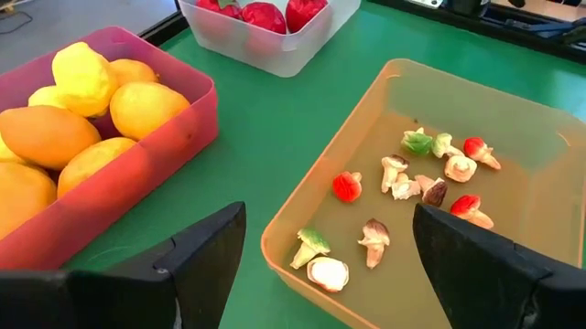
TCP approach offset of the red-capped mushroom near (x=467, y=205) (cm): 14.1
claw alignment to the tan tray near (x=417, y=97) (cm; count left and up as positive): -12.4, 1.6
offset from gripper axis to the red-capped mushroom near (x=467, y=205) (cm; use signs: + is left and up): -14.4, -6.7
